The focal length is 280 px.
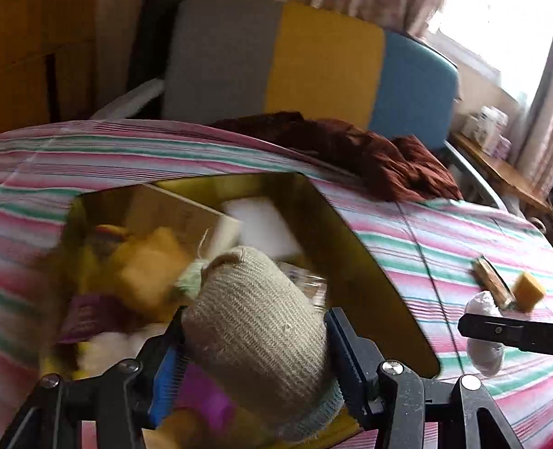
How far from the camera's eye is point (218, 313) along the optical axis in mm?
95

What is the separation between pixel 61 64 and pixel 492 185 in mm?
1824

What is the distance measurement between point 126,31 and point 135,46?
0.812ft

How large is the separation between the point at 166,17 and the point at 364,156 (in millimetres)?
953

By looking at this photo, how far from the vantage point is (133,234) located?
0.235 meters

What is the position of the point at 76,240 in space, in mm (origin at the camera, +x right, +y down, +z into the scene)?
(-200, 14, 228)

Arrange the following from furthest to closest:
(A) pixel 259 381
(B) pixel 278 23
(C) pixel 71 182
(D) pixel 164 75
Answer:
(D) pixel 164 75
(B) pixel 278 23
(C) pixel 71 182
(A) pixel 259 381

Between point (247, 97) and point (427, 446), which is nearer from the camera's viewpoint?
point (427, 446)

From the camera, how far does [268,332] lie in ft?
0.299

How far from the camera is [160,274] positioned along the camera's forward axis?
0.192m

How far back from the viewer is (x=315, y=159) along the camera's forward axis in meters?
0.484

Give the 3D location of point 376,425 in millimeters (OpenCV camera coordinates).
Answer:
(29, 56, 60)

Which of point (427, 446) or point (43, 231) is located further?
point (43, 231)

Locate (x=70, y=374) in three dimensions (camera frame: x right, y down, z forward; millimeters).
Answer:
(-154, 112, 146)

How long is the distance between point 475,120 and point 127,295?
162.8cm

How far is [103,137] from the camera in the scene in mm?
446

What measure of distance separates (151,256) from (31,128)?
1.996 ft

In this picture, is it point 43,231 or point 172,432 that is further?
point 43,231

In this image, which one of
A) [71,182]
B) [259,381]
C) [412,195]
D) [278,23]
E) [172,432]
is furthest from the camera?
[278,23]

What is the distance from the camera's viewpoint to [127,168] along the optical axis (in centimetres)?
37.9

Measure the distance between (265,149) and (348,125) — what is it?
162 millimetres

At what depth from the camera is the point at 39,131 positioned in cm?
43.9

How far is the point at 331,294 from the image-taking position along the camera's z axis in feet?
0.901
